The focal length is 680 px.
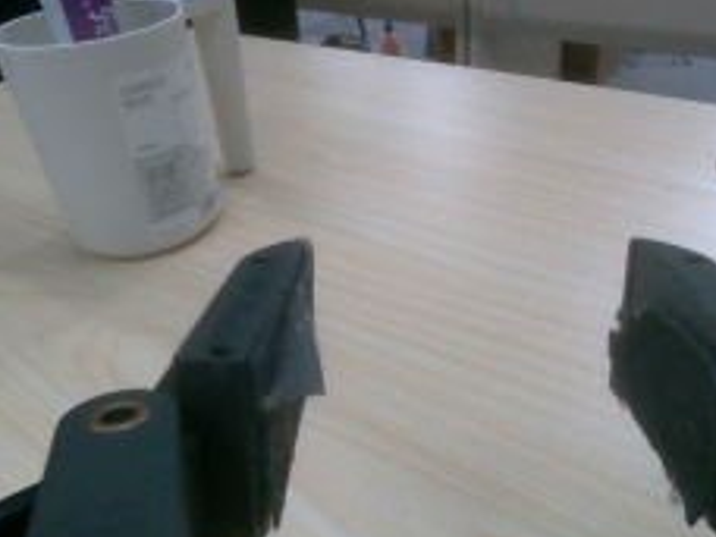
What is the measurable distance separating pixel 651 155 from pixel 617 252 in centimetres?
10.4

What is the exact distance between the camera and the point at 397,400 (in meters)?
0.224

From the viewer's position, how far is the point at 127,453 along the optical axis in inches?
2.50

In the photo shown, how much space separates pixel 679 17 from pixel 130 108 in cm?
149.9

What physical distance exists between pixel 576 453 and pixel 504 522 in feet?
0.106

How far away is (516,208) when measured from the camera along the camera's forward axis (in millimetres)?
321

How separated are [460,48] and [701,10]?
589mm

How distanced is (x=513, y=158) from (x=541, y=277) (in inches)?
4.55

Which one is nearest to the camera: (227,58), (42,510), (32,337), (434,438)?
(42,510)

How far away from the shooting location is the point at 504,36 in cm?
173.7

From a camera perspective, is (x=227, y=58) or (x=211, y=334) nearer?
(x=211, y=334)

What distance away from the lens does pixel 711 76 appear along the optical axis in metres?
2.241

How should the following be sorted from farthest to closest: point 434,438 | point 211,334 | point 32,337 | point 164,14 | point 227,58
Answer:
point 227,58
point 164,14
point 32,337
point 434,438
point 211,334

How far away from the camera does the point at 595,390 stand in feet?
0.712

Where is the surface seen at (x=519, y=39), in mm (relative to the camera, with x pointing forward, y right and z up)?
(1716, 419, 592)

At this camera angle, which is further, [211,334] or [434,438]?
[434,438]

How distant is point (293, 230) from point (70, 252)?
10.3cm

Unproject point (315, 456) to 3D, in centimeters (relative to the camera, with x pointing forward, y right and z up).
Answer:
(20.8, -1.2, -5.6)

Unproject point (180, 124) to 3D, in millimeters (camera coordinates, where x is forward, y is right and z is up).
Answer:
(290, -74, 61)

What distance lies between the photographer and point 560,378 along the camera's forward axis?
223 mm

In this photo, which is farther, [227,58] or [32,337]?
[227,58]

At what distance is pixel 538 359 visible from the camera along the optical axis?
9.14 inches

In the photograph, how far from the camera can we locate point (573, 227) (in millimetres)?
302
